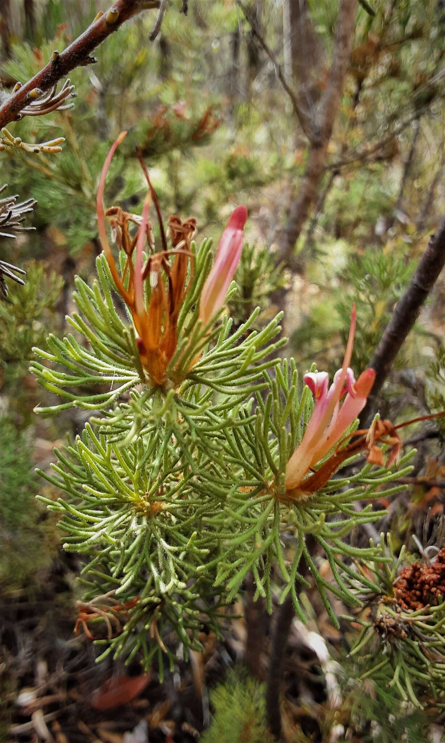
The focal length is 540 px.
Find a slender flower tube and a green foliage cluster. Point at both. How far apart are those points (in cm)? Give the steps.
Slender flower tube: pixel (329, 413), depth: about 11.3 cm
Green foliage cluster: pixel (192, 472), depth: about 11.8 cm
Difference in the image plane: about 3.2 cm
Depth difference = 11.8 - 11.3 = 0.5 cm
Distance = sqrt(difference in the image plane^2 + depth difference^2) = sqrt(3.2^2 + 0.5^2) = 3.2 cm
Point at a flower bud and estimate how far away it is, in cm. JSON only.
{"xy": [223, 266], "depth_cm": 10.5}
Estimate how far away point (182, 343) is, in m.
0.110
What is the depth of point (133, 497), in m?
0.131
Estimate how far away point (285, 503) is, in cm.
12.4
